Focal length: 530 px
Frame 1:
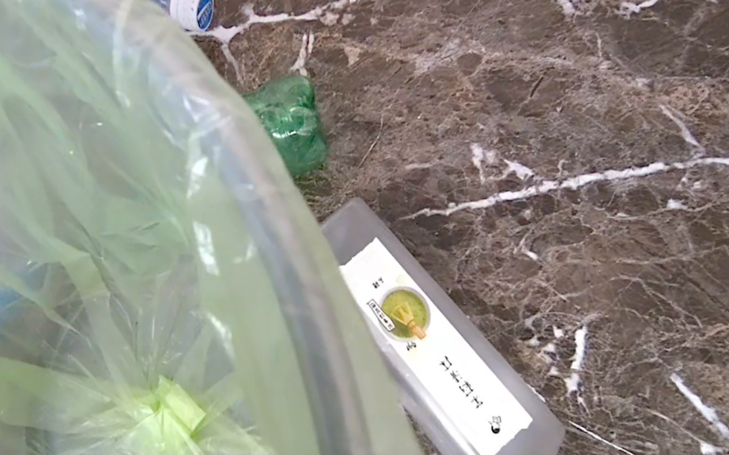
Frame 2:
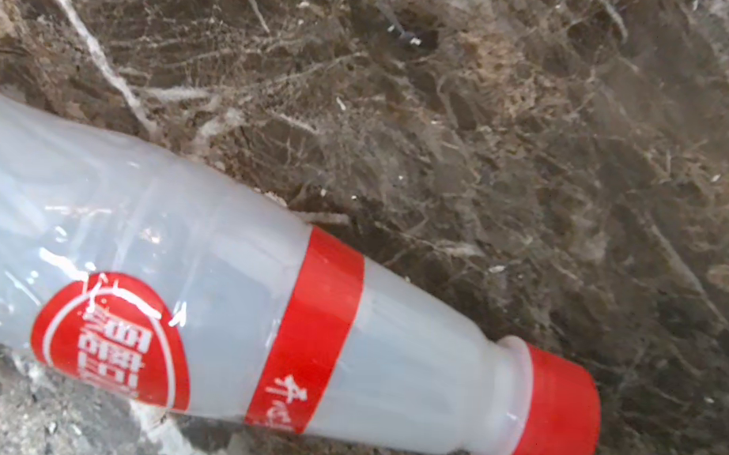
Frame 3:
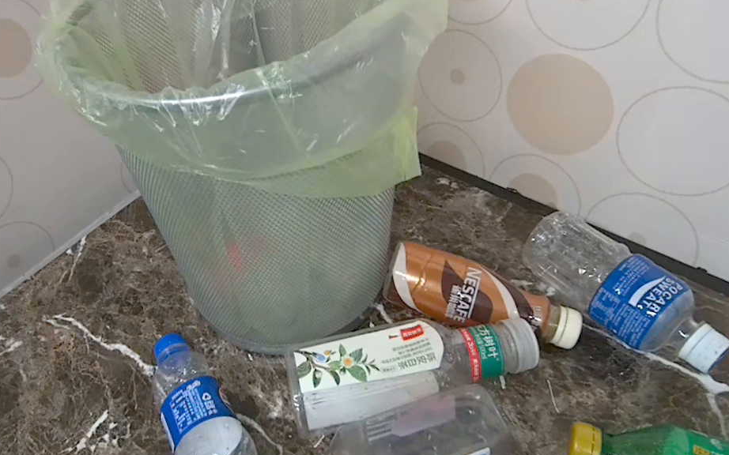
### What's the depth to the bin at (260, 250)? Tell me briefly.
It's about 39.0 centimeters away.

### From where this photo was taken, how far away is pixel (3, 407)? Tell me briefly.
The depth is 46.3 centimeters.

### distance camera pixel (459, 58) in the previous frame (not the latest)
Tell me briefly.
The depth is 18.0 centimeters.

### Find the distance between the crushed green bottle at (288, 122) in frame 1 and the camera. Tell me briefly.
Around 33.8 centimeters.

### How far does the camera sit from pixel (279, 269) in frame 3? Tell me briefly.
41.0 centimeters from the camera.

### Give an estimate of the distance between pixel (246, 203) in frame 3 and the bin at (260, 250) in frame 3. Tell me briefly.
About 4.8 centimeters.

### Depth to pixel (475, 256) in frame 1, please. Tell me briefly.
Depth: 37.4 centimeters.

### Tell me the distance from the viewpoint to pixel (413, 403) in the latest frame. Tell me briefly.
I'd estimate 41.0 centimeters.

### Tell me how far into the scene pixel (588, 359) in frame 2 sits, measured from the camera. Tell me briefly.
Pixel (588, 359) in frame 2 sits about 16.0 centimeters away.

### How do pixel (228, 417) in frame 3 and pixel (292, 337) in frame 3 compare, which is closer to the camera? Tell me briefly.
Pixel (228, 417) in frame 3, I think.

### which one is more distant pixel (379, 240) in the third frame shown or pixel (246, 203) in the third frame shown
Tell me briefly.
The more distant is pixel (379, 240) in the third frame shown.

